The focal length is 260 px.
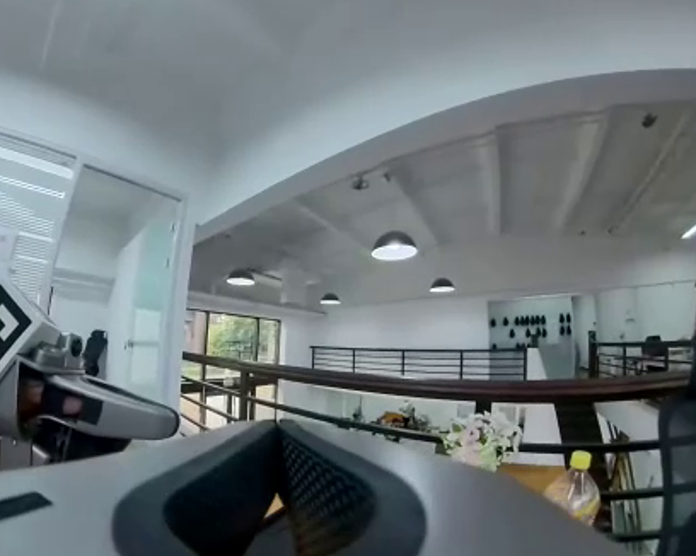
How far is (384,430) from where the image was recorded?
3.367ft

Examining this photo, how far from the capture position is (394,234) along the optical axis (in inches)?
116.31

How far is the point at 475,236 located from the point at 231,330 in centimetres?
619.6

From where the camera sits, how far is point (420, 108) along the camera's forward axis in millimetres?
1204

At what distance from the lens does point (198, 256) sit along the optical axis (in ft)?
15.23

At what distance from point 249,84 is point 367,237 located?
3974mm

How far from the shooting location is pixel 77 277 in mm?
2575

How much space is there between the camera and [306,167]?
1518mm

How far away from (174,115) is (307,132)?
157.9cm

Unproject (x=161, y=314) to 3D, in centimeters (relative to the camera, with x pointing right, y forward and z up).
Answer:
(-151.8, 173.9, -29.0)

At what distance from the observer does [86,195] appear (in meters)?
1.53

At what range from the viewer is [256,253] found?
18.212 feet

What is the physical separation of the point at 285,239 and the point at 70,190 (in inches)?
174.09

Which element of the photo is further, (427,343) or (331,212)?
(427,343)

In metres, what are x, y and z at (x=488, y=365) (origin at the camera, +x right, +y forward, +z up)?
(3.404, 5.822, -1.992)

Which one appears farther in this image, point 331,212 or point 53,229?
point 331,212

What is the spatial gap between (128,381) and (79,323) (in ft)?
7.40

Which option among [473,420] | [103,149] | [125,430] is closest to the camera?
[125,430]

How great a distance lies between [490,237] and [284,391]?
20.928 feet

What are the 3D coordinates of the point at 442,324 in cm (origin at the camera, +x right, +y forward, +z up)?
(231.4, 624.8, -110.0)

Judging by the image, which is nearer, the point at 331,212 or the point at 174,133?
the point at 174,133

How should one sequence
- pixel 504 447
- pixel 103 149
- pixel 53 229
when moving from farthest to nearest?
pixel 103 149 > pixel 53 229 > pixel 504 447

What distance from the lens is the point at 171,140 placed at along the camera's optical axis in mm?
1919
